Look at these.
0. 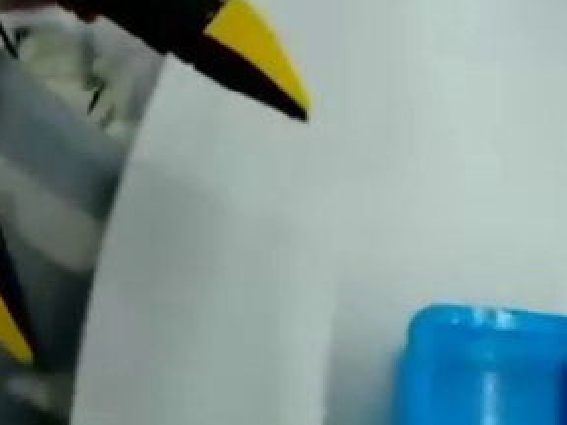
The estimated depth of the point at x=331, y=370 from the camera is 17.6 centimeters.
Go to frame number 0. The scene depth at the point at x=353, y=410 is 16.7 centimeters.
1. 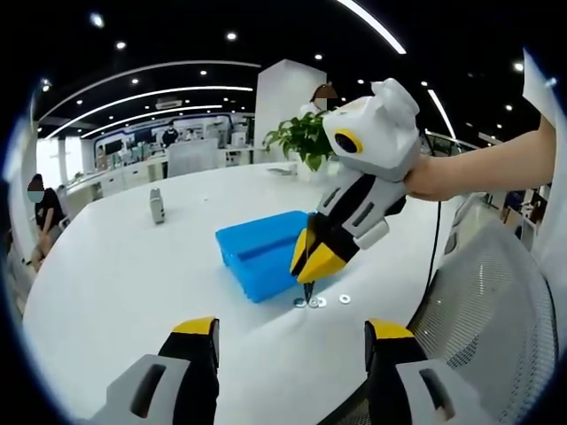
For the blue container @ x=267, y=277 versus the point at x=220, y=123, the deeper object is the point at x=220, y=123.
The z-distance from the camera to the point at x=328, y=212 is 18.2 centimeters.
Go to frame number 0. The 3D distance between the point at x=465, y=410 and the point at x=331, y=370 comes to 6.5 centimeters.
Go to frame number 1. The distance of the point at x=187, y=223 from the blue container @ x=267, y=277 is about 30.3 centimeters.
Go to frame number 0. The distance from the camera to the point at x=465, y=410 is 16.1 centimeters.
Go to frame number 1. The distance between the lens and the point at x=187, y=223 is 39.9 centimeters.
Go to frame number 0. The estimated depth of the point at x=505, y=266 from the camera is 19.5 centimeters.
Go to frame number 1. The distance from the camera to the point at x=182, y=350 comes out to 6.3 centimeters.
